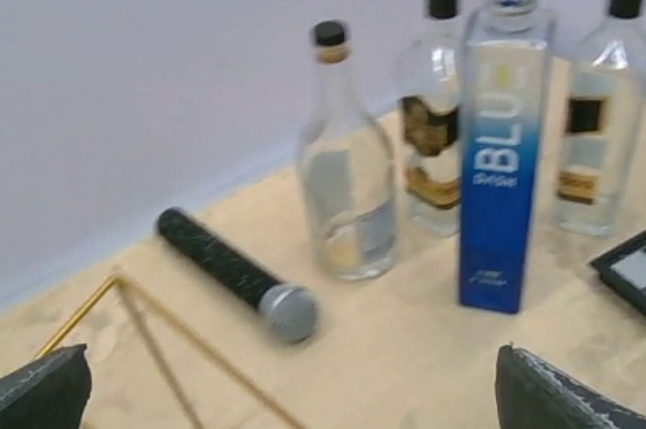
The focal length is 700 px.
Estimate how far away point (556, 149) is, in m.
0.818
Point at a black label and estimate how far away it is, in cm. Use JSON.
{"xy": [587, 105], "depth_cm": 61.2}
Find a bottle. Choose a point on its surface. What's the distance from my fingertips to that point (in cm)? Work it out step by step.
Where the fingertips would meet: pixel (291, 358), depth: about 14.8 cm
Bottle: pixel (344, 142), depth: about 60.9 cm
Ahead = object depth - fingertip depth = 60.9 - 14.8 = 46.1 cm
Right of the fingertips: about 2.2 cm
Down from the fingertips: about -11.4 cm
Distance = sqrt(ahead^2 + right^2 + down^2) = sqrt(46.1^2 + 2.2^2 + (-11.4)^2) = 47.5 cm
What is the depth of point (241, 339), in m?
0.661
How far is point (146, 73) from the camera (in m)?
0.723
